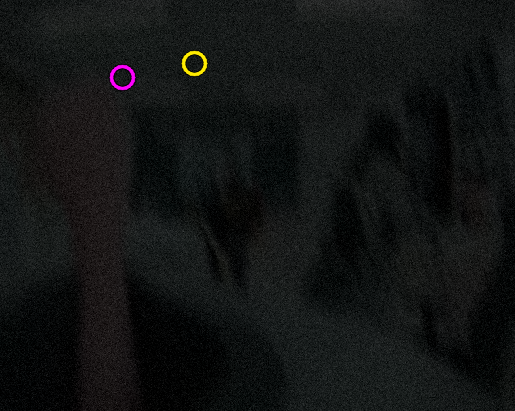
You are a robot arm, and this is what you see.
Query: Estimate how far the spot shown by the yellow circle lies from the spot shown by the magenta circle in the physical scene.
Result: 1.20 meters.
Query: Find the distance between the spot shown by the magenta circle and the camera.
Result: 4.01 meters.
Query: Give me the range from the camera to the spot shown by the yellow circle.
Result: 4.04 meters.
